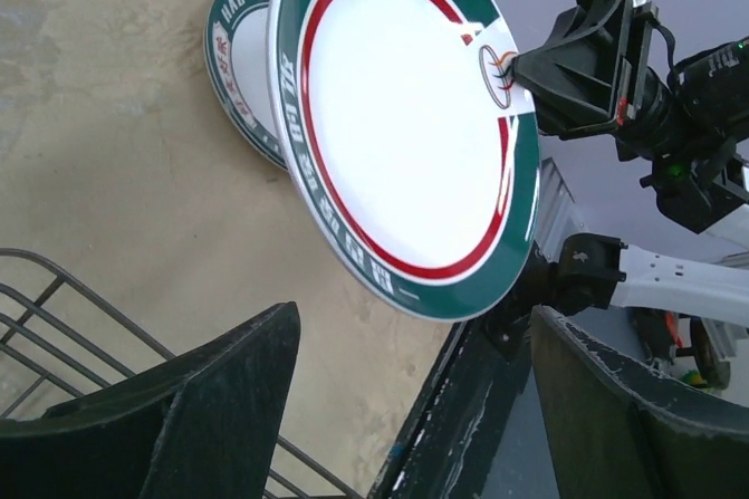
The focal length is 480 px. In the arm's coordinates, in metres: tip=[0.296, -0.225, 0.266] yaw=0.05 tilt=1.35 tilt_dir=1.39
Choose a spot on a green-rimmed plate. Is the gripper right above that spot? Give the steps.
Green-rimmed plate: pixel (405, 125)
Going straight down, the gripper lands at: (140, 378)
Offset right in the picture ≈ 0.036 m
Offset up in the picture ≈ 0.111 m
Picture right, in the arm's axes = (cos(yaw), sin(yaw)) = (cos(0.05), sin(0.05)) = (0.999, 0.050)
Picture up, in the arm's axes = (-sin(yaw), cos(yaw)) = (-0.050, 0.999)
Move = offset right * picture right + offset up * picture up = 0.036 * (0.999, 0.050) + 0.111 * (-0.050, 0.999) = (0.030, 0.113) m
Target = tip + move = (0.296, -0.225) + (0.030, 0.113) = (0.326, -0.112) m
Distance to move = sqrt(0.030^2 + 0.113^2) = 0.117 m
Lined up (within 0.02 m)? 0.117 >= 0.02, so no
